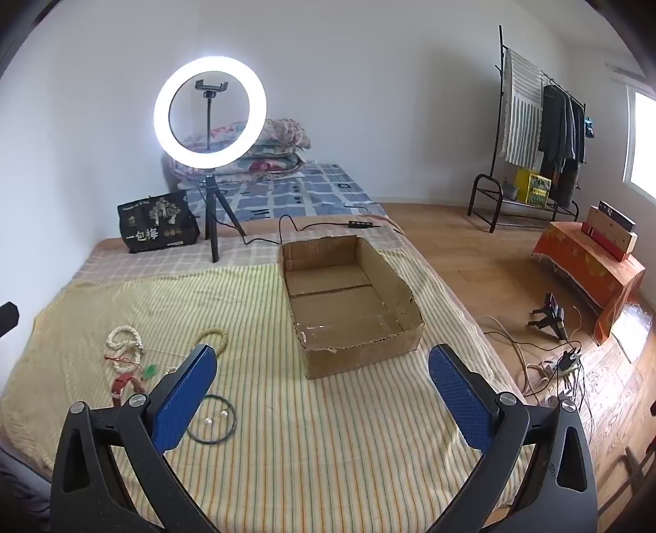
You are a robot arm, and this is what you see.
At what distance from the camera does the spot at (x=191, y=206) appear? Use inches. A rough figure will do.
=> 36 inches
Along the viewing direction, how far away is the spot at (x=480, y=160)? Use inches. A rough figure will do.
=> 69 inches
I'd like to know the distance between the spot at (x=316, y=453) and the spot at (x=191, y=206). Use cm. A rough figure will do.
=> 100 centimetres
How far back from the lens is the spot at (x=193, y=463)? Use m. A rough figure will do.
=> 0.20 metres
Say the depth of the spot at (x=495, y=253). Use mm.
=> 1286 millimetres
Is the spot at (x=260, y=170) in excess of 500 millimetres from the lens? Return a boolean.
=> True
